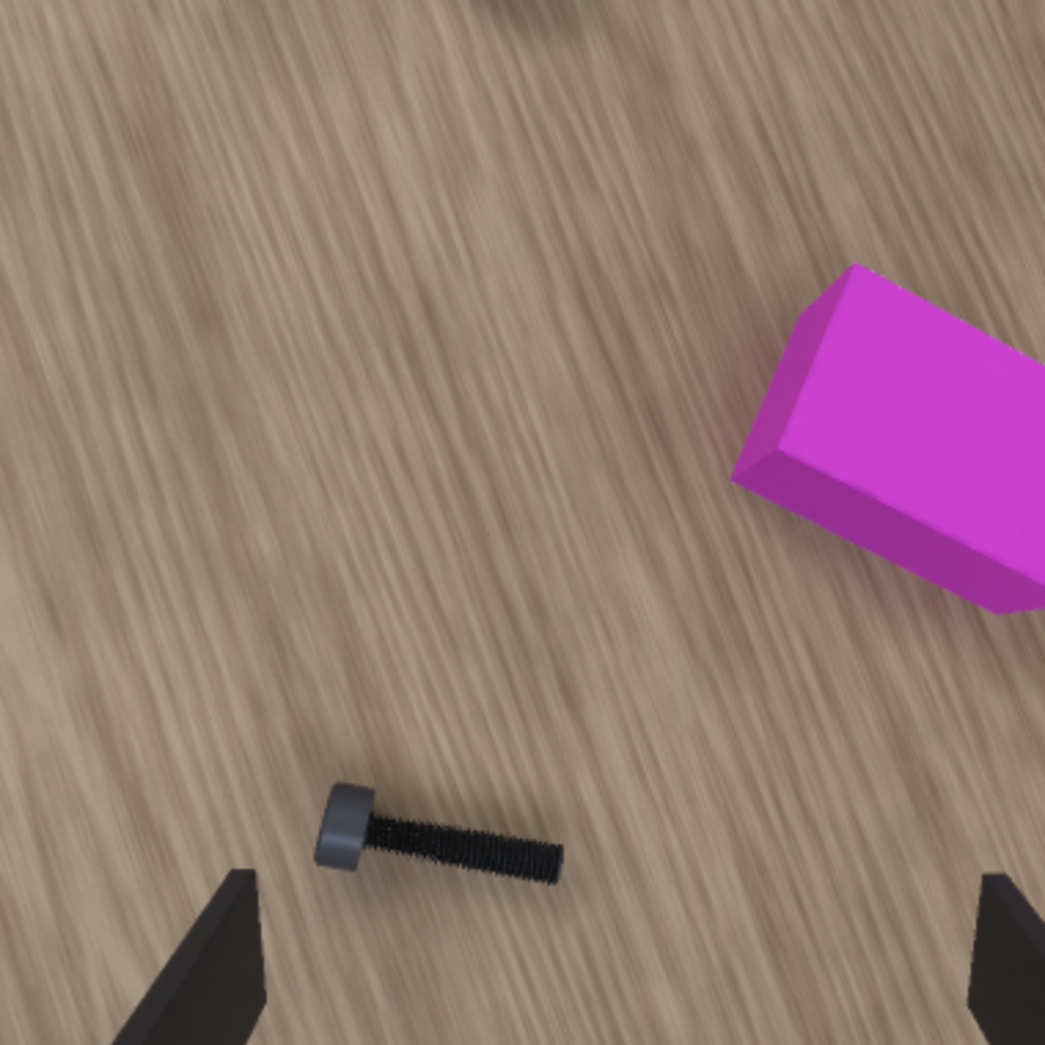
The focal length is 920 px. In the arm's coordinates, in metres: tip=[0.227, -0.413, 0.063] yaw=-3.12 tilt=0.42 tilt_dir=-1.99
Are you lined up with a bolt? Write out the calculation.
Bolt: pixel (449, 845)
Where the gripper would land: (510, 804)
Offset right in the image: about -0.015 m
Offset up in the image: about -0.008 m
Image right, in the arm's axes = (cos(yaw), sin(yaw)) = (cos(-3.12), sin(-3.12)) = (-1.000, -0.022)
Image up, in the arm's axes = (-sin(yaw), cos(yaw)) = (0.022, -1.000)
Move = offset right * image right + offset up * image up = -0.015 * (-1.000, -0.022) + (-0.008) * (0.022, -1.000) = (0.015, 0.008) m
New position = tip + move = (0.227, -0.413) + (0.015, 0.008) = (0.242, -0.405) m
Length of the move = sqrt(0.015^2 + 0.008^2) = 0.017 m
Lined up (within 0.02 m)? 0.017 < 0.02, so yes
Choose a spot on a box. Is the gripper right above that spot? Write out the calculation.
Box: pixel (939, 446)
Where the gripper would land: (510, 804)
Offset right in the image: about 0.100 m
Offset up in the image: about 0.089 m
Image right, in the arm's axes = (cos(yaw), sin(yaw)) = (cos(-3.12), sin(-3.12)) = (-1.000, -0.022)
Image up, in the arm's axes = (-sin(yaw), cos(yaw)) = (0.022, -1.000)
Move = offset right * image right + offset up * image up = 0.100 * (-1.000, -0.022) + 0.089 * (0.022, -1.000) = (-0.098, -0.091) m
New position = tip + move = (0.227, -0.413) + (-0.098, -0.091) = (0.129, -0.504) m
Length of the move = sqrt((-0.098)^2 + (-0.091)^2) = 0.134 m
Lined up (within 0.02 m)? 0.134 >= 0.02, so no
